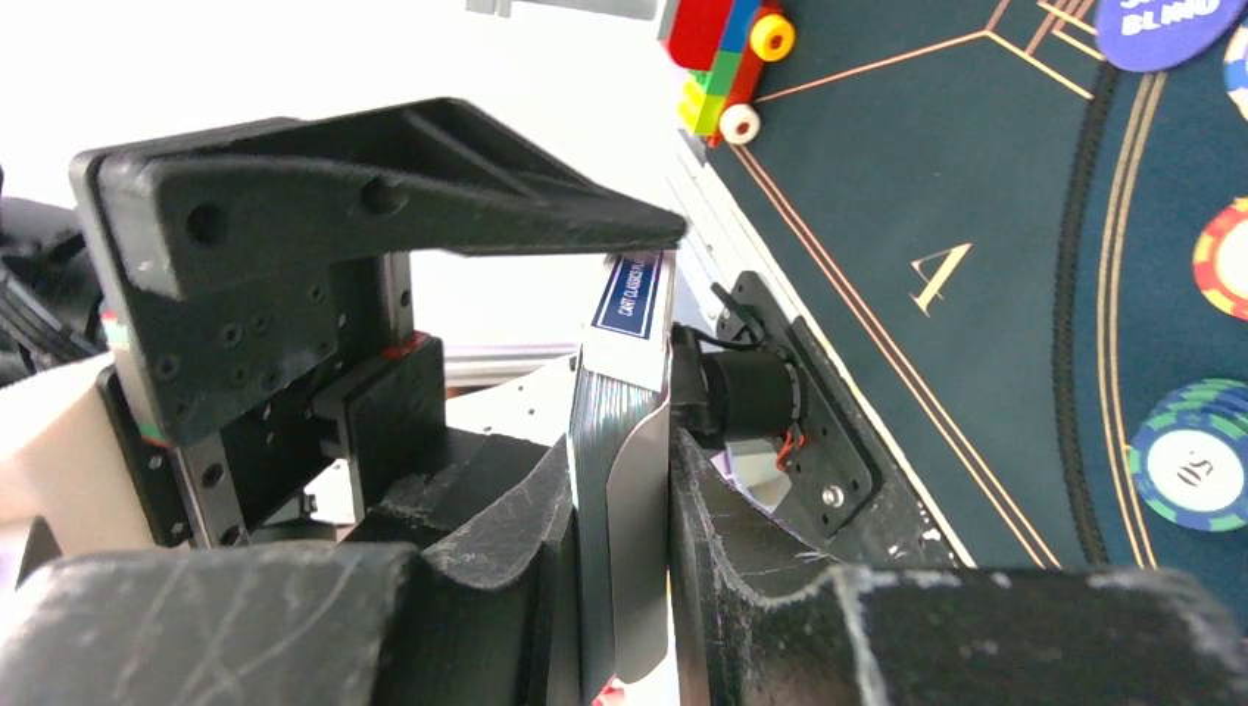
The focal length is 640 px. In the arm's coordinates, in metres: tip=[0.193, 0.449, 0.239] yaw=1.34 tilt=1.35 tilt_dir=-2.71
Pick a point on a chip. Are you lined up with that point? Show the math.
Chip: at (1189, 444)
Going straight down, the gripper lands at: (1173, 450)
Error right in the picture ~ 0.005 m
Error up in the picture ~ 0.002 m
Picture right, in the arm's axes = (cos(yaw), sin(yaw)) = (cos(1.34), sin(1.34)) = (0.229, 0.973)
Picture up, in the arm's axes = (-sin(yaw), cos(yaw)) = (-0.973, 0.229)
Move = error right * picture right + error up * picture up = 0.005 * (0.229, 0.973) + 0.002 * (-0.973, 0.229) = (-0.001, 0.005) m
New position = tip + move = (0.193, 0.449) + (-0.001, 0.005) = (0.192, 0.454) m
Distance to move = sqrt((-0.001)**2 + 0.005**2) = 0.005 m
Lined up (within 0.02 m)? 0.005 < 0.02, so yes
